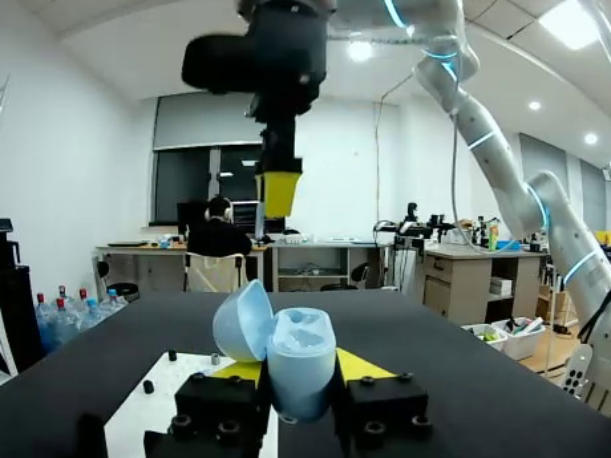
What's the range from the camera to the case at [295, 360]?
[A] 9 cm
[B] 13 cm
[C] 21 cm
[D] 6 cm
-> A
Roughly how far is the spot at [286, 56] from the case at [295, 360] in the actual scene?
[A] 13 cm
[B] 44 cm
[C] 20 cm
[D] 30 cm
-> C
Has the spot at [286, 56] got more than 14 cm of space between it and the camera?
[A] Yes
[B] No
-> A
